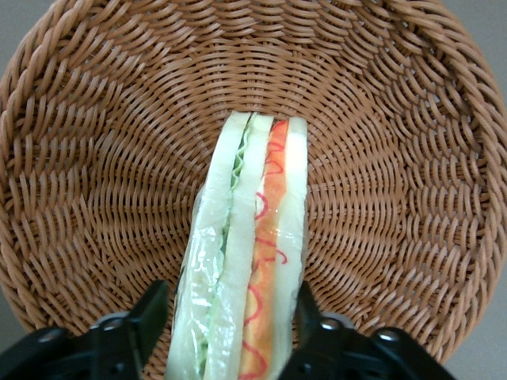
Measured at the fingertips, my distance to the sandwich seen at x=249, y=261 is 38 mm.
